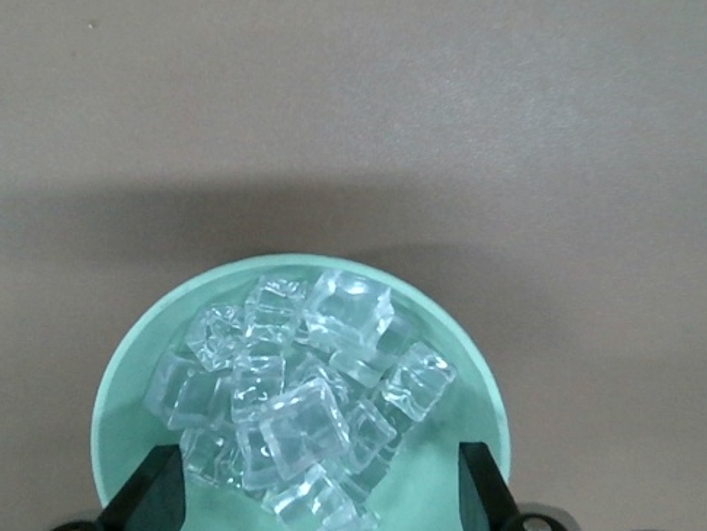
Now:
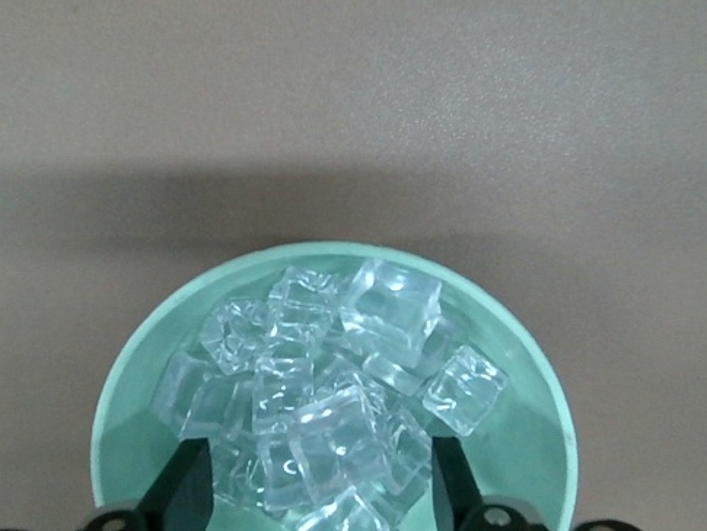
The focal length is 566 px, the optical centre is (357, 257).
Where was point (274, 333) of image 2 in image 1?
[249, 334]
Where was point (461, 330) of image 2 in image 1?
[415, 328]
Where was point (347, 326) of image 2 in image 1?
[312, 326]
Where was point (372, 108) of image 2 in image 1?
[334, 135]
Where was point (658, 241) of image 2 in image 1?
[591, 247]
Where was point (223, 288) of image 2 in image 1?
[204, 294]
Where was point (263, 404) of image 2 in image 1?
[241, 396]
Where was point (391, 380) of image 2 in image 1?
[355, 374]
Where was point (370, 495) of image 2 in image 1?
[340, 477]
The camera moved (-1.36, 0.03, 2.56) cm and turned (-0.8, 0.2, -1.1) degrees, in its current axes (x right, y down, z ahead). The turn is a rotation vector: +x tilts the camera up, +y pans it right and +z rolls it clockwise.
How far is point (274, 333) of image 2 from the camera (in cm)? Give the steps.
Same point in image 1: (249, 334)
Lens distortion: small
Corrected for the turn = (249, 334) rotated by (0.8, -0.2, 1.1) degrees = (246, 324)
Disparity in x = 246 − 274 = -28 px
Pixels from centre = 246 − 357 = -111 px
Depth = (focal length × move right − pixels from centre × move ahead) / disparity = (566 × (-1.36) − (-111) × 2.56) / (-28) = (-769.76 − (-284.16)) / (-28) = -485.6 / (-28) = 17.3 cm
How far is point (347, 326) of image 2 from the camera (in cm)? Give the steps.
Same point in image 1: (312, 326)
Lens distortion: small
Corrected for the turn = (312, 326) rotated by (0.8, -0.2, 1.1) degrees = (309, 317)
Disparity in x = 309 − 347 = -38 px
Pixels from centre = 309 − 357 = -48 px
Depth = (focal length × move right − pixels from centre × move ahead) / disparity = (566 × (-1.36) − (-48) × 2.56) / (-38) = (-769.76 − (-122.88)) / (-38) = -646.88 / (-38) = 17.0 cm
